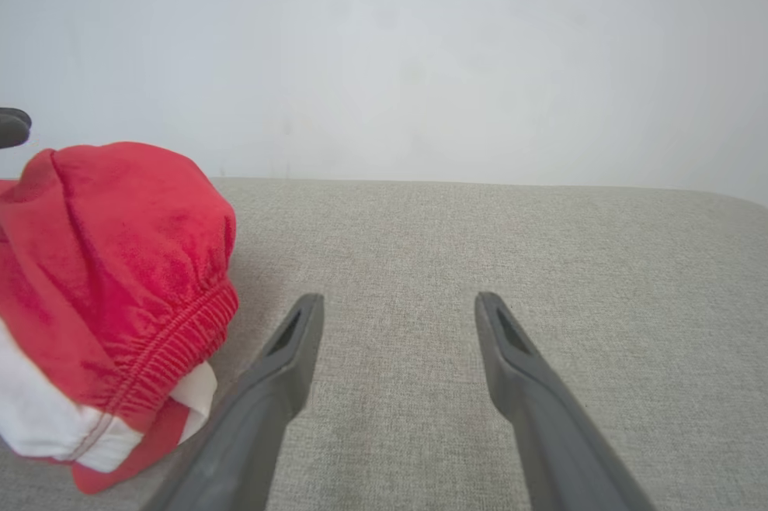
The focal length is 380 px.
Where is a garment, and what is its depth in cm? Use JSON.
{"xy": [94, 295], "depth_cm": 13.3}
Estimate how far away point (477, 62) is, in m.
0.46
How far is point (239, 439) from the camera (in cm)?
6.5
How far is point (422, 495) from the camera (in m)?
0.14
